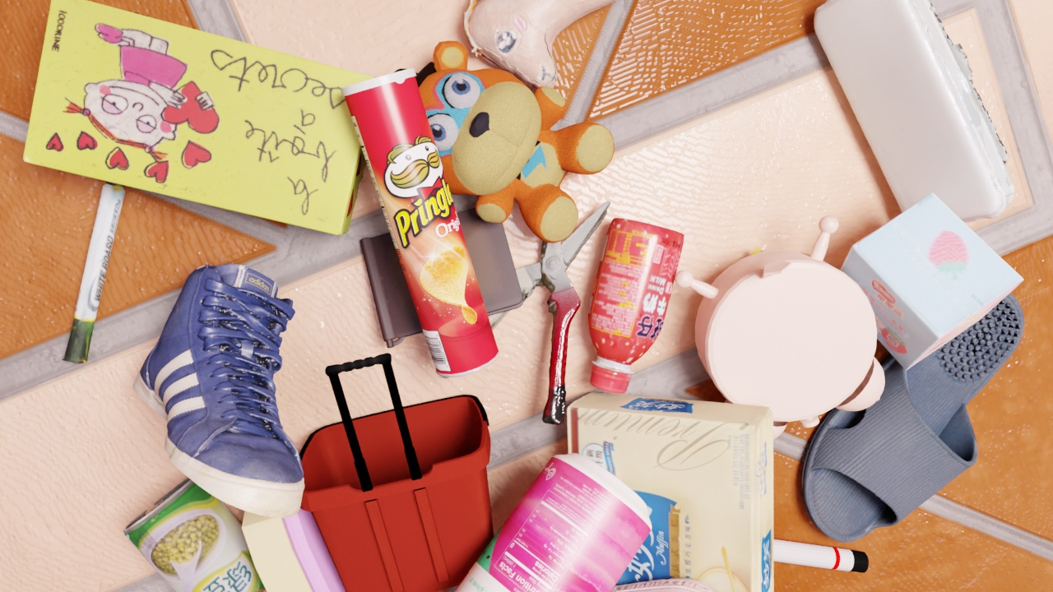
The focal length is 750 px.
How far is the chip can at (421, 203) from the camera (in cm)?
53.9
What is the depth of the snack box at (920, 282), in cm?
59.7
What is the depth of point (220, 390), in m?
0.479
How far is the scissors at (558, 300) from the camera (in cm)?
61.4
